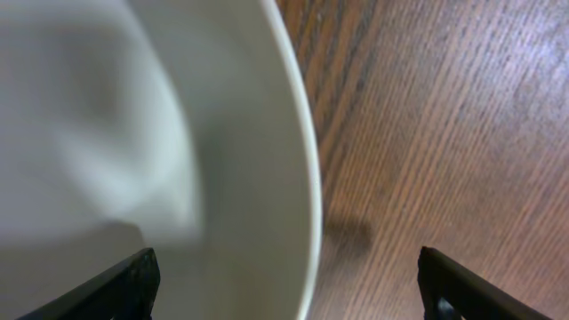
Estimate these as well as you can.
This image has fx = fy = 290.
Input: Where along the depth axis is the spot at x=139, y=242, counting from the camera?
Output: 12.0 centimetres
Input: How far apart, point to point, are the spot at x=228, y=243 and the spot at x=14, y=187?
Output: 8.8 centimetres
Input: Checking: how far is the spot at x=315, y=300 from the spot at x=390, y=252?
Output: 3.9 centimetres
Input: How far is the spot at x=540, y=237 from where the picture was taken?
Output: 11.1 centimetres
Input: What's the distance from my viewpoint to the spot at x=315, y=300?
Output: 12.5 centimetres
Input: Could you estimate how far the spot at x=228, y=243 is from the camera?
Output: 11.2 centimetres
